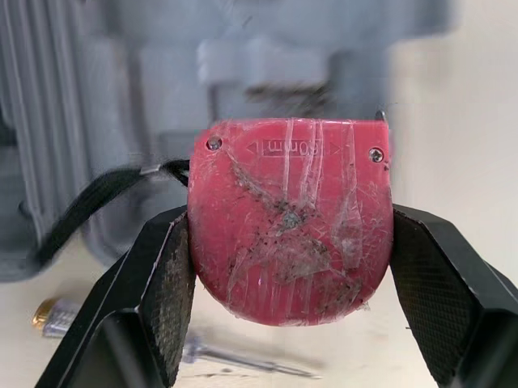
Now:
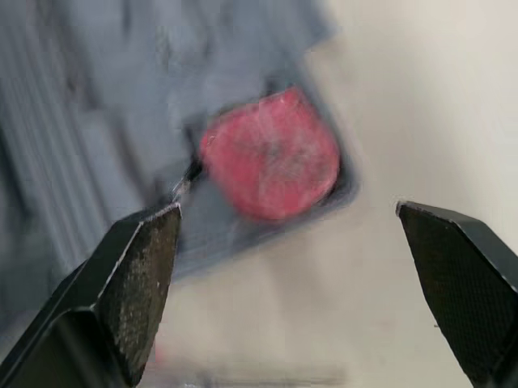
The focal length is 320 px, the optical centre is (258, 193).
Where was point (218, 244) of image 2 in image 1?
hidden
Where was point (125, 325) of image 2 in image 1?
on the gripper
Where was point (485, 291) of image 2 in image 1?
on the gripper
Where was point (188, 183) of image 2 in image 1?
moved
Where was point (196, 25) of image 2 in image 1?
out of view
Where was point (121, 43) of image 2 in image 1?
out of view
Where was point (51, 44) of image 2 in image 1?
out of view
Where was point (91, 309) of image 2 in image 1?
on the gripper
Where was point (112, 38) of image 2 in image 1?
out of view
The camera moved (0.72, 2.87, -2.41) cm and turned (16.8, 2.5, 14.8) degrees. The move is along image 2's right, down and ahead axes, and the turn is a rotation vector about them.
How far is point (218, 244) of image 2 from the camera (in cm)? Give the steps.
Match in image 1: hidden, so can't triangulate
Depth by eye ≈ 15.4 cm
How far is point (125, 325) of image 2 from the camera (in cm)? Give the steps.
Match in image 1: it moves with the camera, so can't triangulate
Depth by eye ≈ 6.3 cm
